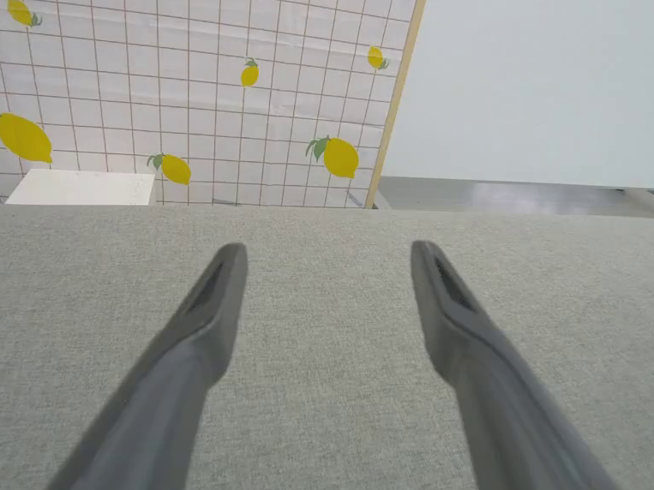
How far from the camera would you say the spot at pixel column 382, row 387 is? Reply in plain English.
That's 22 centimetres.

The spot at pixel column 45, row 318 — depth? Reply in plain English.
The camera is 22 centimetres from the spot at pixel column 45, row 318.

Which of the spot at pixel column 108, row 41 or the spot at pixel column 610, row 14 is the shorter distance from the camera? Reply in plain English.
The spot at pixel column 108, row 41, it seems.

how far between the spot at pixel column 108, row 41 and the spot at pixel column 407, row 135
Reply in plain English.
Estimated: 71 centimetres.

Camera-to-spot at pixel column 619, row 458 range? Reply in plain English.
21 centimetres or so.

The spot at pixel column 407, row 135 is how far from the camera? Reply in plain English.
Approximately 108 centimetres.

How far apart are the spot at pixel column 45, row 318 and the spot at pixel column 382, row 387 in real space, point to point? Reply in plain English.
Roughly 18 centimetres.

